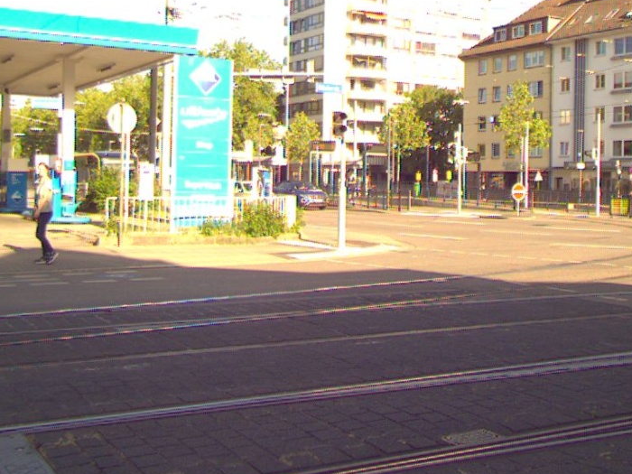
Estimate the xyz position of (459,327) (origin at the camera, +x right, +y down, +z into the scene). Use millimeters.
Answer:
(1299, 781, 8111)

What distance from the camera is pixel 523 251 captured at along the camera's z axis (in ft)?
55.8

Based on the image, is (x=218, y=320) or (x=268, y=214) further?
(x=268, y=214)

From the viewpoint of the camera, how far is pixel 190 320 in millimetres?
8259

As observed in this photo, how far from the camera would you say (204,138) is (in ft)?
65.1

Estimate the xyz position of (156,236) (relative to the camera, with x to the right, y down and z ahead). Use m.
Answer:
(-3.27, -0.03, 18.38)

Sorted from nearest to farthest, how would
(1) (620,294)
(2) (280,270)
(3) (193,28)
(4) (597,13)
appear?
(1) (620,294) < (2) (280,270) < (3) (193,28) < (4) (597,13)

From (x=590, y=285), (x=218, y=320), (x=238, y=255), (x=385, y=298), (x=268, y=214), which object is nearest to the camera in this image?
(x=218, y=320)

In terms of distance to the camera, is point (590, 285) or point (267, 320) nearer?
point (267, 320)

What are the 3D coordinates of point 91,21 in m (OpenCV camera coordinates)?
(-5.77, -5.33, 22.55)

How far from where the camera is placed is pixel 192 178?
19785 mm

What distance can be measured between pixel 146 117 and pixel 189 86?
14.6 m

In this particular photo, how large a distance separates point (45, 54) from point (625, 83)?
190 ft

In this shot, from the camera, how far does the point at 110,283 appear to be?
11.4m

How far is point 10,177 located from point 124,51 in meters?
8.65

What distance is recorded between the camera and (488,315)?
880cm

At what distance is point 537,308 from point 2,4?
16801 millimetres

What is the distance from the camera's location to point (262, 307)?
9284 mm

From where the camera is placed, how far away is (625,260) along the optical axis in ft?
48.6

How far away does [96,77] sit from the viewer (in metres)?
31.6

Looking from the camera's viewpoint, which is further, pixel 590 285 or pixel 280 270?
pixel 280 270

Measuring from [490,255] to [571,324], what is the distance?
7.48 metres

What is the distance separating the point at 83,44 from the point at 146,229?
7.85m
